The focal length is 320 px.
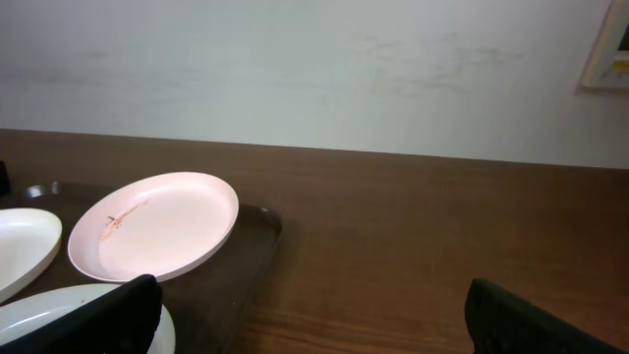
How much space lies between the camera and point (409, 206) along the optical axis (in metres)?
0.453

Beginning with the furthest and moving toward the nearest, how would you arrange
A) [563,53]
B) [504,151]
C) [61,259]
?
[504,151] > [563,53] > [61,259]

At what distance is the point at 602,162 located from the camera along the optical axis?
1.840ft

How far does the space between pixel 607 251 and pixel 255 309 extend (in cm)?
41.0

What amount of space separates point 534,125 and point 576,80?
88 millimetres

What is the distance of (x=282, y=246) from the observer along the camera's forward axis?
1.246ft

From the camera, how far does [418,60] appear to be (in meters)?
0.534

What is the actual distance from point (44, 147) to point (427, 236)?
2.433 feet

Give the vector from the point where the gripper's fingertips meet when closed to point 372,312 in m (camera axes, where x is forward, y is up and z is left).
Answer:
(0.202, -0.092, -0.057)

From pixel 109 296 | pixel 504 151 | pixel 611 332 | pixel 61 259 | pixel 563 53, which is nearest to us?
pixel 109 296

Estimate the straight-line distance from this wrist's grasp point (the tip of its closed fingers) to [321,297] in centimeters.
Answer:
23.4

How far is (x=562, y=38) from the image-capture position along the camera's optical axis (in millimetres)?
485

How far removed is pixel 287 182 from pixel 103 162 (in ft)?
1.152

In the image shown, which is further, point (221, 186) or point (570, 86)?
point (570, 86)

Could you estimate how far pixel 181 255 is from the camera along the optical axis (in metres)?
0.358

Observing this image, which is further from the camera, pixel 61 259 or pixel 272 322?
pixel 61 259

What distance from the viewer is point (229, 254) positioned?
36.5 cm

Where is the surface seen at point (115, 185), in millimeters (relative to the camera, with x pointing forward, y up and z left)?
(508, -15, 314)

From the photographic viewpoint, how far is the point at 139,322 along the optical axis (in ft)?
0.277

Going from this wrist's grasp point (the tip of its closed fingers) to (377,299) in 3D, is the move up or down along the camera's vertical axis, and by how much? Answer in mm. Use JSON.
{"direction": "down", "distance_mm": 86}

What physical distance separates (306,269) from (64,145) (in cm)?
62.1

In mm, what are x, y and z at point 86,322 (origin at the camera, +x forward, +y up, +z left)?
(66, -31, 47)

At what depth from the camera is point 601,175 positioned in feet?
1.769

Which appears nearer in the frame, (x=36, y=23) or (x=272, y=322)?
(x=272, y=322)

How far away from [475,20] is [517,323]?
0.545m

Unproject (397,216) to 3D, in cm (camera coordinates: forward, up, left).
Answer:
(43.1, -5.6, -11.6)

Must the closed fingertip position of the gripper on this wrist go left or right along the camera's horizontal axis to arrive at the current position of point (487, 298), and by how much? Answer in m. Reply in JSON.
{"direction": "right", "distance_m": 0.047}
